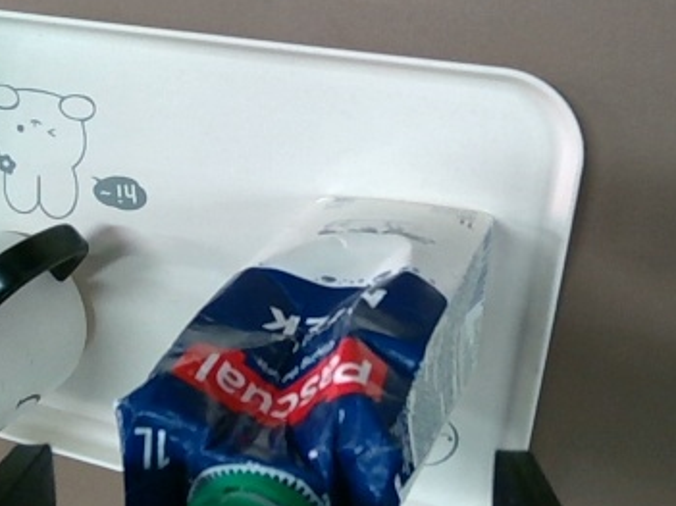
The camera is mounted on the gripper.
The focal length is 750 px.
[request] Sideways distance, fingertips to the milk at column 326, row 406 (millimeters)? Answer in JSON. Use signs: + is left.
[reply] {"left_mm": -10}
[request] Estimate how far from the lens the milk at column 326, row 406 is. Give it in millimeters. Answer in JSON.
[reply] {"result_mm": 149}
